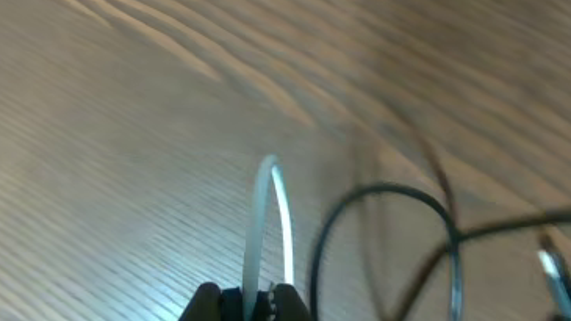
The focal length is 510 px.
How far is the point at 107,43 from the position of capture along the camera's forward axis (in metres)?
0.297

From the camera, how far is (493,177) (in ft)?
0.930

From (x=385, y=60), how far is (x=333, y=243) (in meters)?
0.106

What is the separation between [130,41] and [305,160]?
126mm

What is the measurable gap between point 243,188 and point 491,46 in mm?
159

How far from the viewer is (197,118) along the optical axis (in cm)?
29.3

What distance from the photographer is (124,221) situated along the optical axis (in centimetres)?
29.6

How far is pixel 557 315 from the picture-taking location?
0.281m

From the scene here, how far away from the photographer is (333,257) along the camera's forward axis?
28.8 centimetres

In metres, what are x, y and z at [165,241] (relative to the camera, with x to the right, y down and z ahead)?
(-0.070, 0.047, 0.294)

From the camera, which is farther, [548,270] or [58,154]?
[58,154]

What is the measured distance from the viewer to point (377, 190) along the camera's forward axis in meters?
0.287

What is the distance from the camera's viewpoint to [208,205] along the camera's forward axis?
29.3 centimetres

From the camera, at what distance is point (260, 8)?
292mm

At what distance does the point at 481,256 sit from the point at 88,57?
0.826ft

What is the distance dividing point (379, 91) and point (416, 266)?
98 mm

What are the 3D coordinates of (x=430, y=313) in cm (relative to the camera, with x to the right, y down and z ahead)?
(7.8, 8.3, 28.5)

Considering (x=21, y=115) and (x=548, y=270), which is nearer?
(x=548, y=270)

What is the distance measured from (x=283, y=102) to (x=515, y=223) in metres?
0.141

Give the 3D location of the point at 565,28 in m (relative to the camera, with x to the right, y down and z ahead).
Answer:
(0.151, -0.072, 0.282)
